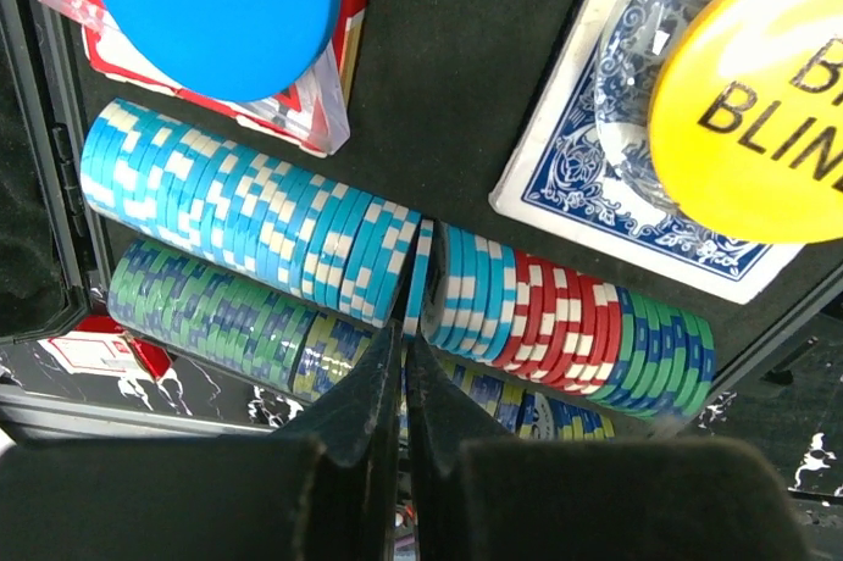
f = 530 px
Question: Is the blue round button at pixel (232, 31) sitting left or right of the fingertips?
Answer: Easy: left.

Question: Compute the lateral displacement of the yellow BIG BLIND button at pixel (792, 128) from the center of the fingertips.
Answer: Should be 63 millimeters to the right.

Question: Ignoring left-right and up-down, how far ahead of the fingers along the gripper's axis is the blue round button at pixel (232, 31)?
Answer: 13 millimeters forward.

